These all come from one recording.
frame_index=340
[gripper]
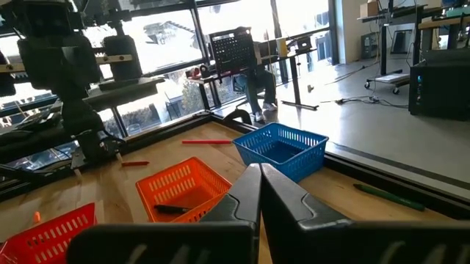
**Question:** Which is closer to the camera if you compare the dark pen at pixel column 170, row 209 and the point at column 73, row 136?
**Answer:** dark pen at pixel column 170, row 209

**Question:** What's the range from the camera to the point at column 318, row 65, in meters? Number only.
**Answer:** 5.050

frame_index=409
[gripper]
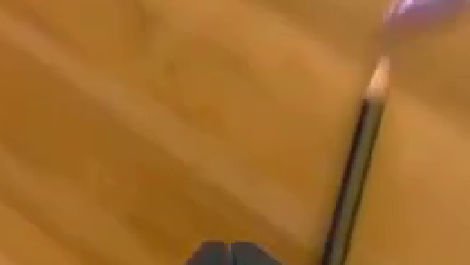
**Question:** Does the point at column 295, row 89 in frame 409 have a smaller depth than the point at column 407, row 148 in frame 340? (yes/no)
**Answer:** yes

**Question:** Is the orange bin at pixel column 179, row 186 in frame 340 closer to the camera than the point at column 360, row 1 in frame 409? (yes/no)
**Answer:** no

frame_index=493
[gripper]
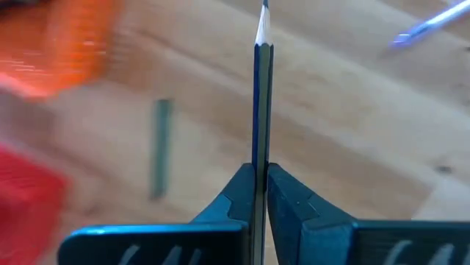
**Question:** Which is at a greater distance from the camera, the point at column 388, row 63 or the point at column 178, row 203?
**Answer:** point at column 178, row 203

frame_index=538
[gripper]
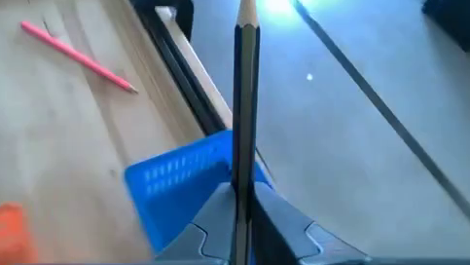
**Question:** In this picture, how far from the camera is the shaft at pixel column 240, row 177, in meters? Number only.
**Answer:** 0.100

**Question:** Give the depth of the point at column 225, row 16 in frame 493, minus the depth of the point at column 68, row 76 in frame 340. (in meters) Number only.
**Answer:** -0.130

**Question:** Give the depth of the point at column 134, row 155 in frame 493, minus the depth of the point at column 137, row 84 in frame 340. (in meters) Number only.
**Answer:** -0.915

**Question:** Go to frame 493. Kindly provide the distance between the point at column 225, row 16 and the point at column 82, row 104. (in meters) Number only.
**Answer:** 0.144

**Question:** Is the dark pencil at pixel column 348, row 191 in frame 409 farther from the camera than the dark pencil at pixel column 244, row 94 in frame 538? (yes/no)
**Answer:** yes

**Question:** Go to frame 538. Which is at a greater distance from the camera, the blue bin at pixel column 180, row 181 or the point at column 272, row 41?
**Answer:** point at column 272, row 41

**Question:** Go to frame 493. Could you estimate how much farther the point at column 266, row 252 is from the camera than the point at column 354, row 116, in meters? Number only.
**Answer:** 0.028

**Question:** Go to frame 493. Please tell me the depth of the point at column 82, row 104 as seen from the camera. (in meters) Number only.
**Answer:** 0.206

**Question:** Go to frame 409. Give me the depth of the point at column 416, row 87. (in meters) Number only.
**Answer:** 0.199

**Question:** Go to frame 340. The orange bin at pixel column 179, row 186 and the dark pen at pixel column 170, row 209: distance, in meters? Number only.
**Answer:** 0.052

